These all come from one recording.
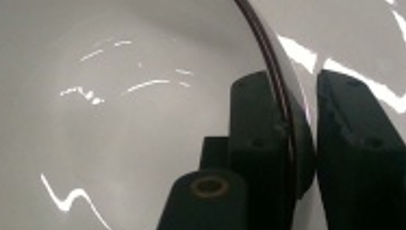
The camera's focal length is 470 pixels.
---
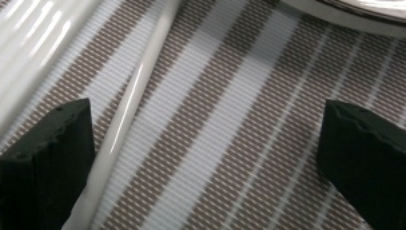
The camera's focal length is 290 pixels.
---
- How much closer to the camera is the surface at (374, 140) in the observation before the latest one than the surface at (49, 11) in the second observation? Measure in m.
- 0.035 meters
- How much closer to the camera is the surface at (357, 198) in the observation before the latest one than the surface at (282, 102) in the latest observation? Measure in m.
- 0.037 meters
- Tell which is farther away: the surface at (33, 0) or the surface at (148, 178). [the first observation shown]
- the surface at (148, 178)
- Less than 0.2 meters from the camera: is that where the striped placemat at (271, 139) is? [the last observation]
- yes
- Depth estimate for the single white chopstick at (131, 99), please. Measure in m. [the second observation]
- 0.106 meters
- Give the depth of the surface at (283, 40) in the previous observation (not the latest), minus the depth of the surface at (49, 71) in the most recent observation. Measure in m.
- 0.060 meters
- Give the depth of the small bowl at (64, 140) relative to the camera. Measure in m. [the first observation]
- 0.167 meters
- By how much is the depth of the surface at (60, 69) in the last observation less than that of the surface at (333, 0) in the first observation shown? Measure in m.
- 0.054 meters
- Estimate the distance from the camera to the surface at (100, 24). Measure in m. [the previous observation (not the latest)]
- 0.144 meters
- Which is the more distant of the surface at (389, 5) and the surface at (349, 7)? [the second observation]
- the surface at (389, 5)
